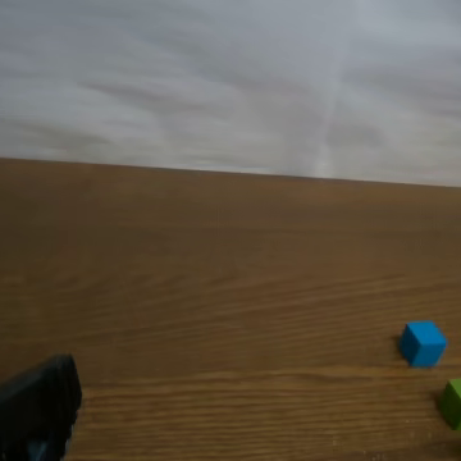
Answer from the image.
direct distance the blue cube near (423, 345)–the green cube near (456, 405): 53 mm
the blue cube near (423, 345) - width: 37 mm
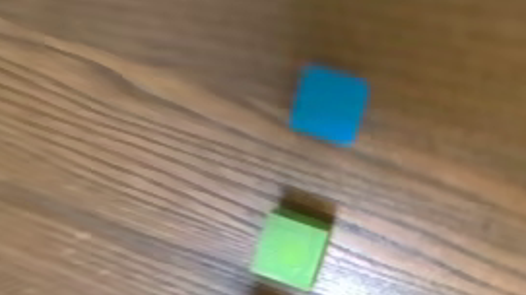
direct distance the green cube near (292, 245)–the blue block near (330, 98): 61 mm
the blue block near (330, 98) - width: 27 mm
